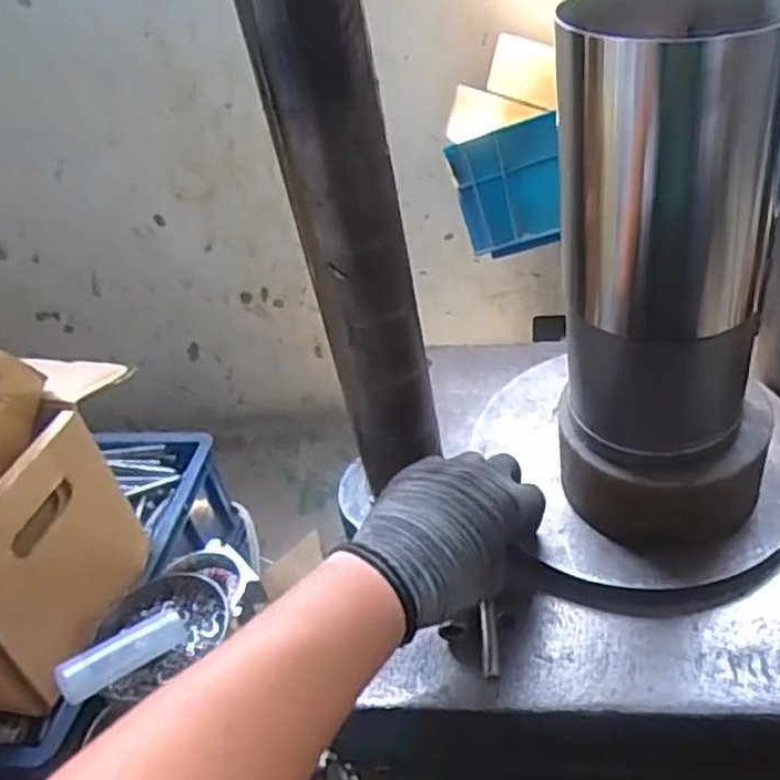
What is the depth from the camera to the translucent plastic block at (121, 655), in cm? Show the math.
Edge pixels: (58, 691), (184, 617)
Actual span across the view ≈ 12.8 cm
Apparent span = √((184 − 58)² + (691 − 617)²) = 146 px
Focal length ≈ 750 px
Depth = focal length × actual span ÷ apparent span = 750 × 12.8 ÷ 146 = 65.8 cm
